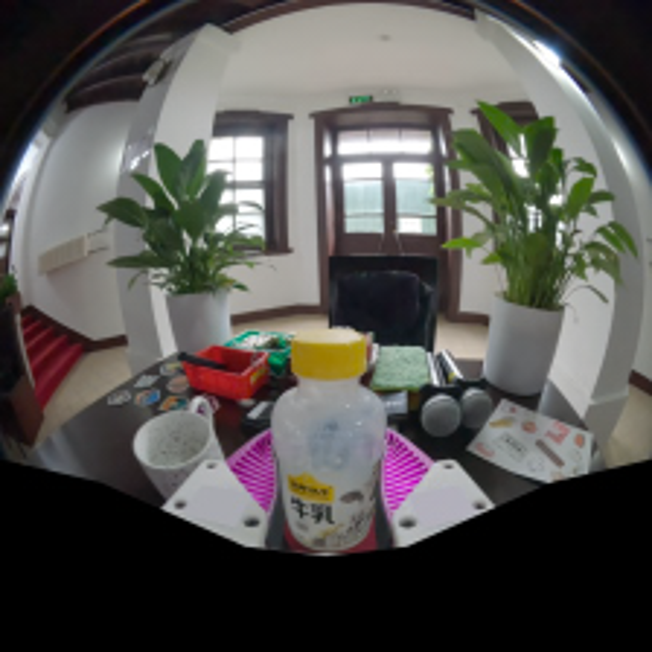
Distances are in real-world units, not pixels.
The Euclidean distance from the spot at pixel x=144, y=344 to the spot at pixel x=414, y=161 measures 3.63 m.
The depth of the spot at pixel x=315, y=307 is 3.56 m.
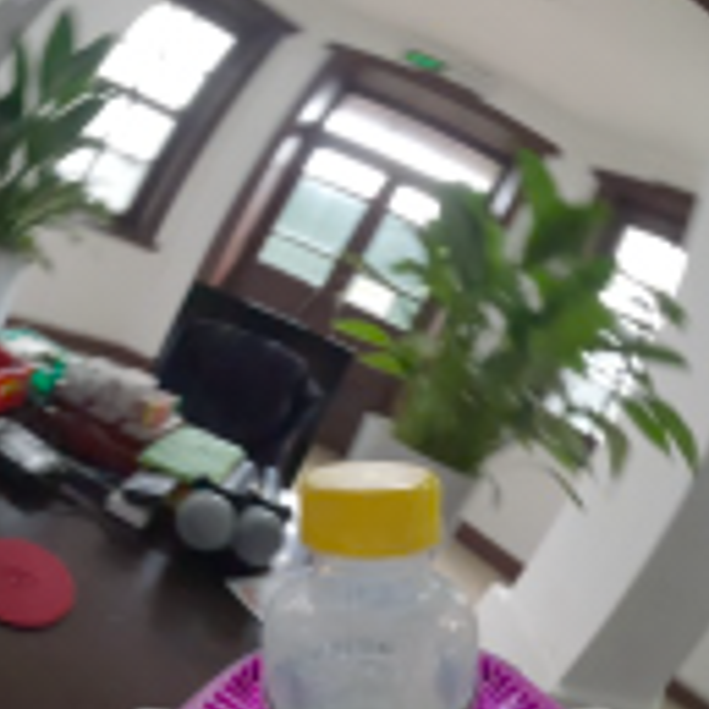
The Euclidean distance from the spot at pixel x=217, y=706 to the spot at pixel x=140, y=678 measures 0.20 m.
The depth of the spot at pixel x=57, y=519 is 0.33 m.
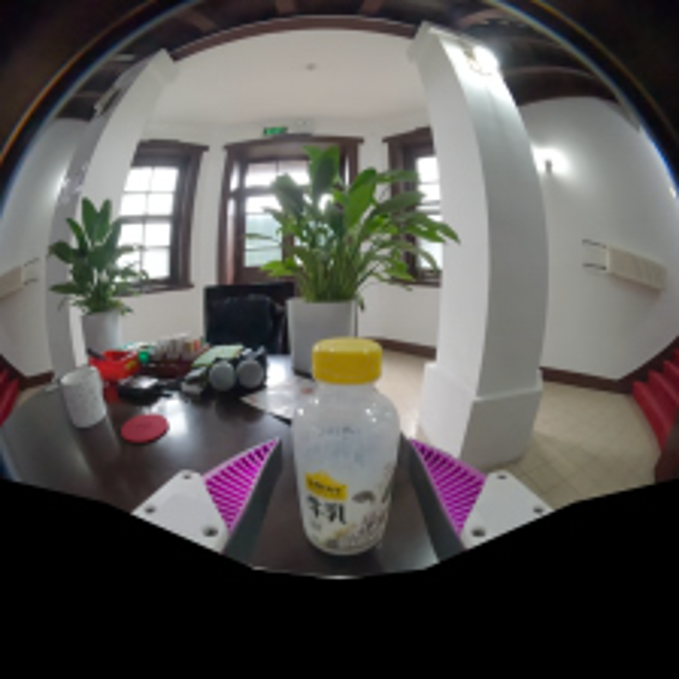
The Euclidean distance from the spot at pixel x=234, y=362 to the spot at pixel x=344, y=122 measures 3.85 m.
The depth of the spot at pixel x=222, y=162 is 2.81 m.
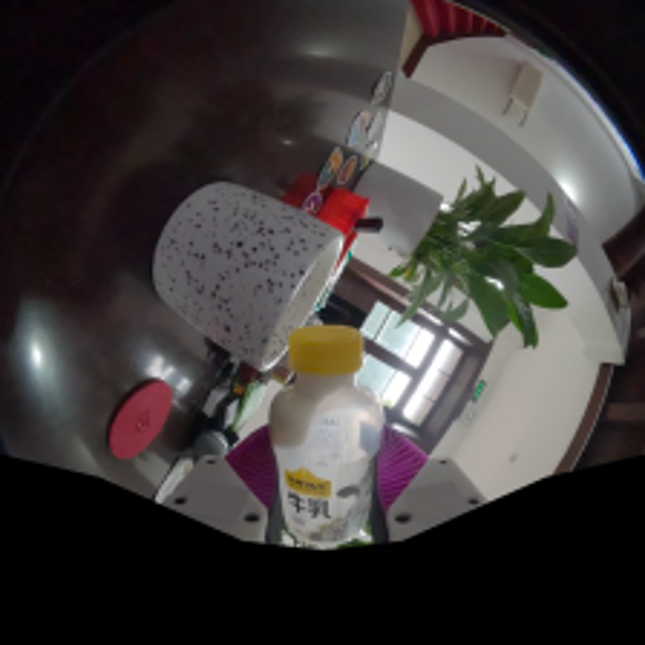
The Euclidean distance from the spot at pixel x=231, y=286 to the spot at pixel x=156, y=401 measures 0.15 m.
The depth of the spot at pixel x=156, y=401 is 0.17 m.
